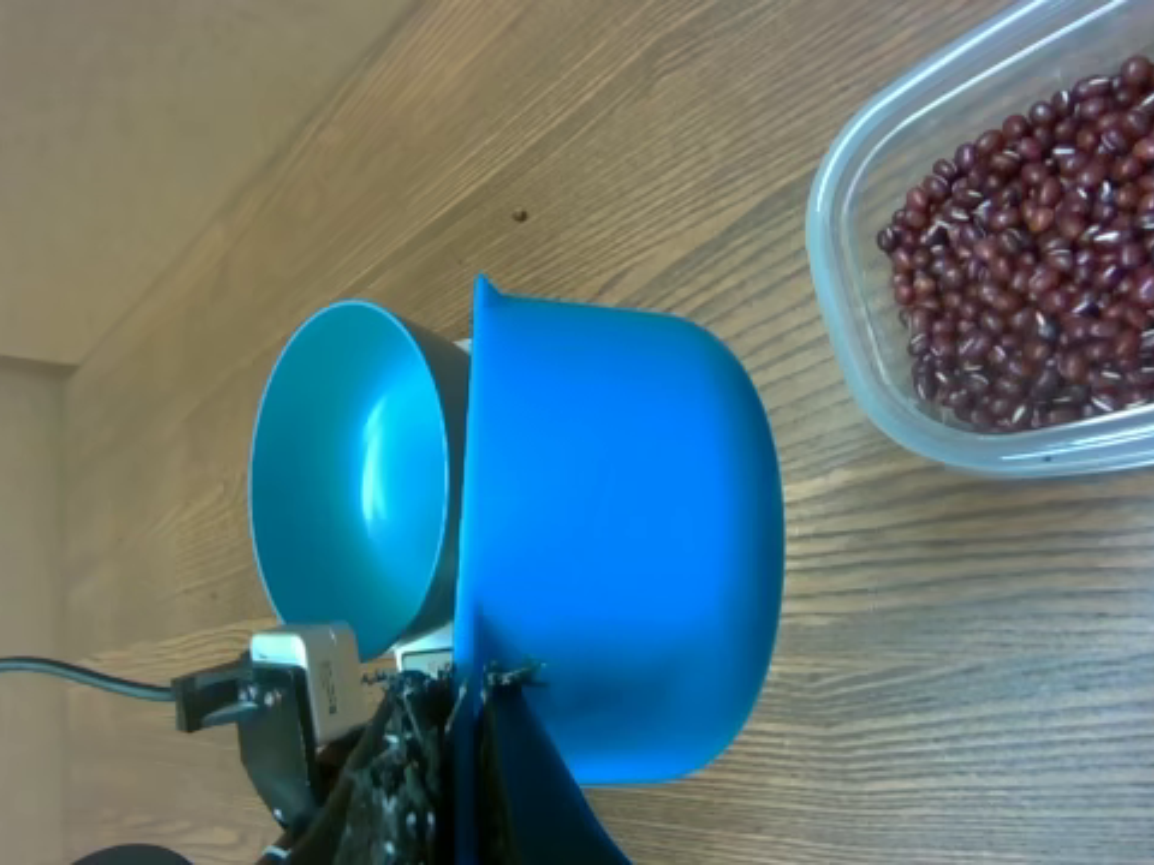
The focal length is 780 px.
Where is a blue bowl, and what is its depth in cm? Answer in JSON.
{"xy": [619, 587], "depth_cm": 9.2}
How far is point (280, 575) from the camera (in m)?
0.403
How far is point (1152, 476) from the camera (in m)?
0.228
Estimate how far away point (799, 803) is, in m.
0.295
